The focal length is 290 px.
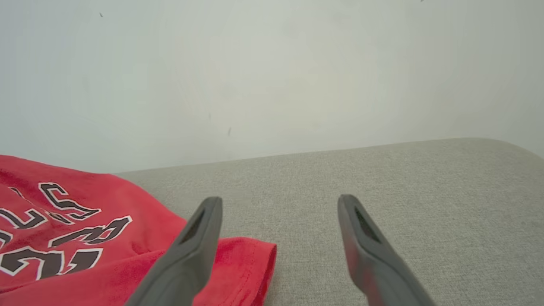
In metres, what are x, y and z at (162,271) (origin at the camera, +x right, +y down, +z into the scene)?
(-0.028, 0.031, 0.073)

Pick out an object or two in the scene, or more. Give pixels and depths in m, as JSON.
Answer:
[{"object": "jersey", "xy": [87, 256], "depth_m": 0.229}]

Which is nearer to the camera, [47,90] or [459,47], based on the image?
[459,47]

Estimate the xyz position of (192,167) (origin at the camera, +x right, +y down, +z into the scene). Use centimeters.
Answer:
(-12.3, 2.3, 46.2)

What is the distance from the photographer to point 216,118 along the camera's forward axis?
24.22 inches

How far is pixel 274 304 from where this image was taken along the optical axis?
199 millimetres

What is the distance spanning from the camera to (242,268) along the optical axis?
18.7 cm

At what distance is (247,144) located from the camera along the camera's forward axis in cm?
62.7

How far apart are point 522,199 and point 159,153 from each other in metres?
0.627

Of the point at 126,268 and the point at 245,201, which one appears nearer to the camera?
the point at 126,268

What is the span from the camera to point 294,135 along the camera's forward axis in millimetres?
611

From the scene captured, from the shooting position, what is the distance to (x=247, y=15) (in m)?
0.550

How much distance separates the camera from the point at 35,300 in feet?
0.611

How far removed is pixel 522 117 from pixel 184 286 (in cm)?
71.6

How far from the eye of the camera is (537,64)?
0.522 meters

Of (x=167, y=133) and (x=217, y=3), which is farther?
(x=167, y=133)

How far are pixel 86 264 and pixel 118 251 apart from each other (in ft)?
0.087

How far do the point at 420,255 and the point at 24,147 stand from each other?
81.8 centimetres
